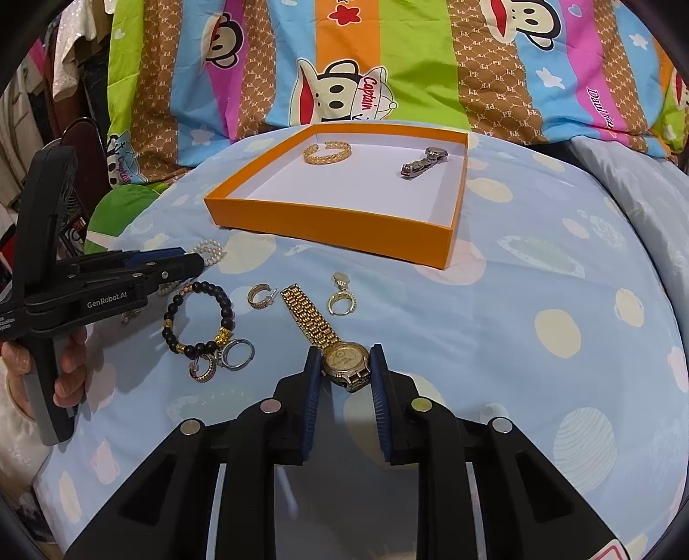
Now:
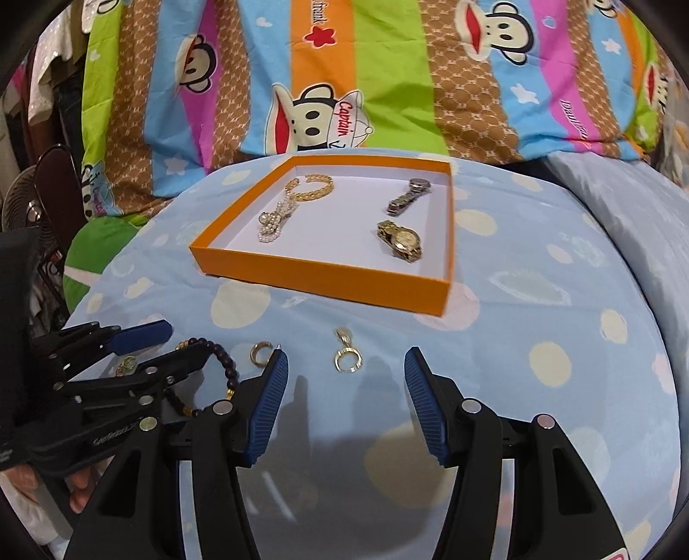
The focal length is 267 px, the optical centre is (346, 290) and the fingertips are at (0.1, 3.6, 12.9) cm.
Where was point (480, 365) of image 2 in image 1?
[480, 322]
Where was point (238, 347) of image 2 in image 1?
[238, 290]
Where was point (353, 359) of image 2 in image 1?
[347, 303]
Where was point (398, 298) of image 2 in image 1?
[401, 248]
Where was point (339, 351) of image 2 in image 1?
[334, 295]
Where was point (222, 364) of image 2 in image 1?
[220, 304]
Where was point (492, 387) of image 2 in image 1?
[492, 346]
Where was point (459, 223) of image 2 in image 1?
[472, 189]
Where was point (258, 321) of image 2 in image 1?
[260, 266]
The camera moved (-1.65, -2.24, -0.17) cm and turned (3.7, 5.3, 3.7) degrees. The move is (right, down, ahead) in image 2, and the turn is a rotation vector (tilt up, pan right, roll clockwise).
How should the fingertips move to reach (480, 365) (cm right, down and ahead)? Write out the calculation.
Same point in image 1: (480, 322)
Lens distortion: too large to triangulate
Depth ≈ 13.9 cm
Right of the camera ≈ 7.9 cm
Down from the camera ≈ 4.4 cm
Offset = (right, down, depth) - fingertips = (7.9, 4.4, 13.9) - (0.1, 3.6, 12.9) = (7.8, 0.8, 1.0) cm
Is that point where the fingertips would close? no
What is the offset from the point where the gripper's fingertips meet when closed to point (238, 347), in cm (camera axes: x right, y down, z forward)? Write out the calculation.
Same point in image 1: (238, 290)
Lens distortion: too large to triangulate
Depth ≈ 16.7 cm
Right of the camera ≈ -7.3 cm
Down from the camera ≈ 3.9 cm
Offset = (right, down, depth) - fingertips = (-7.3, 3.9, 16.7) - (0.1, 3.6, 12.9) = (-7.4, 0.3, 3.8) cm
Is that point where the fingertips would close? no
